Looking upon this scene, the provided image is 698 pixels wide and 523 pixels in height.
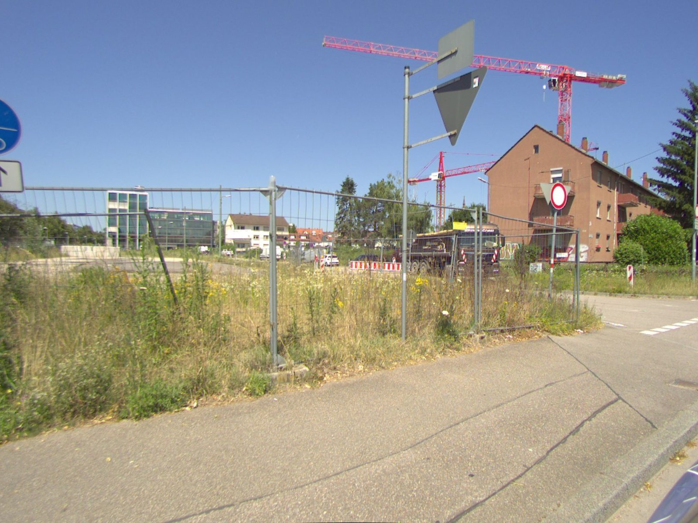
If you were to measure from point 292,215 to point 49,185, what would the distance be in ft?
7.77

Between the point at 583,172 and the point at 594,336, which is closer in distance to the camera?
the point at 594,336

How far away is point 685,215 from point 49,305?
49.1 meters

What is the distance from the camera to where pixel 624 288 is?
17.8 m

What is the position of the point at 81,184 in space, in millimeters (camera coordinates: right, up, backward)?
(-2627, 728, -4269)

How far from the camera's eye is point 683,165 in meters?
38.9

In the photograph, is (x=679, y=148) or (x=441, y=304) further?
(x=679, y=148)

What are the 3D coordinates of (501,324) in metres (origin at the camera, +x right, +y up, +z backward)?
(2.48, -0.98, -7.04)

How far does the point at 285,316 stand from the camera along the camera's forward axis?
6181 mm

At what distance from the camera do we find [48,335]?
163 inches

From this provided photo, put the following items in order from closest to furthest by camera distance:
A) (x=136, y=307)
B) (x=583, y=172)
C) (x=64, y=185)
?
(x=64, y=185)
(x=136, y=307)
(x=583, y=172)

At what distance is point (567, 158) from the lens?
123 ft

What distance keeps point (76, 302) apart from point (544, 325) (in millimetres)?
7083

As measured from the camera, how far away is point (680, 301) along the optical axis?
15362 millimetres

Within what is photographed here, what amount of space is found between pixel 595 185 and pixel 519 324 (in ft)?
117

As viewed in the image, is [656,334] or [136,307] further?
[656,334]

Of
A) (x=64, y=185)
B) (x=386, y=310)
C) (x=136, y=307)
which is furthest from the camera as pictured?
(x=386, y=310)

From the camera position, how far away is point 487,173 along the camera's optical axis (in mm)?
42437

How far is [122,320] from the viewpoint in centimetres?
437

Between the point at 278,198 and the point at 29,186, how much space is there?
7.94 feet

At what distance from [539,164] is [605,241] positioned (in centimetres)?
919

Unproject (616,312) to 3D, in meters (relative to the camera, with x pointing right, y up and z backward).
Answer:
(7.43, -1.37, -11.99)

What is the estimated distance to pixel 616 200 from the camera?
4167cm
